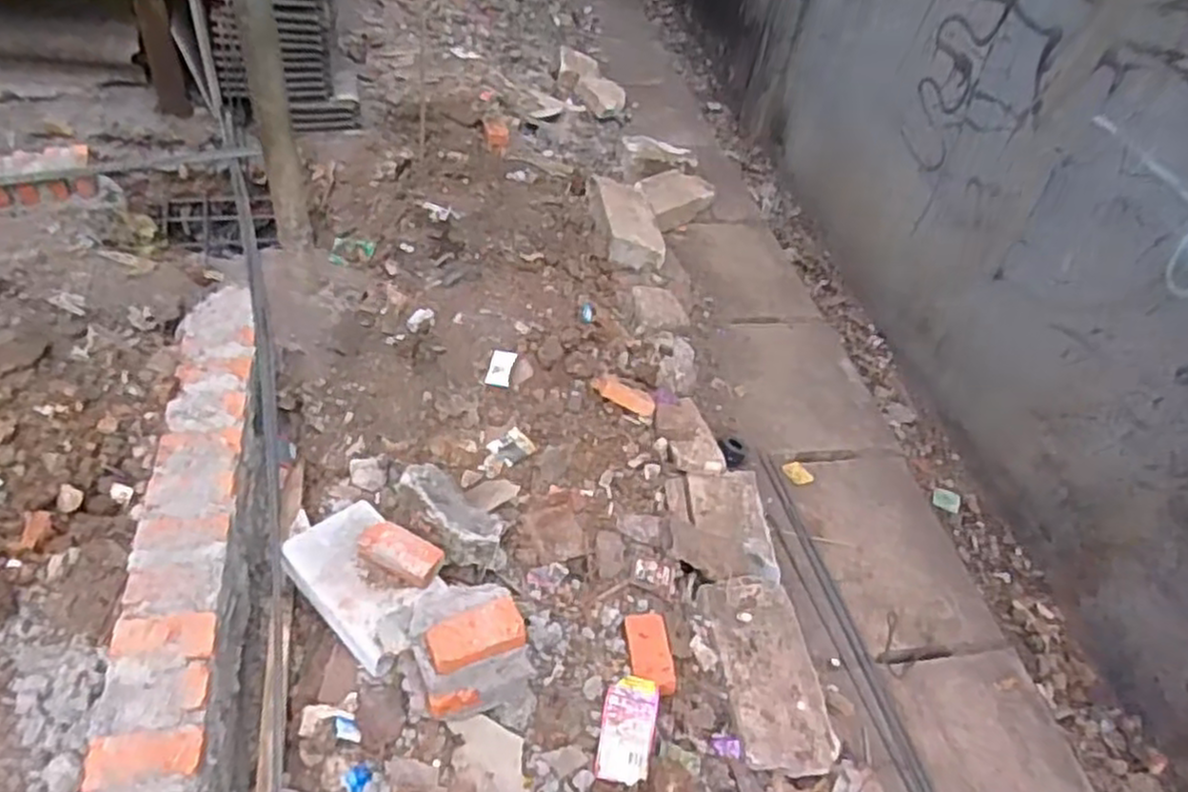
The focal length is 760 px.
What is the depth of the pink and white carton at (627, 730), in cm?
140.2
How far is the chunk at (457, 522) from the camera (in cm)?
158.6
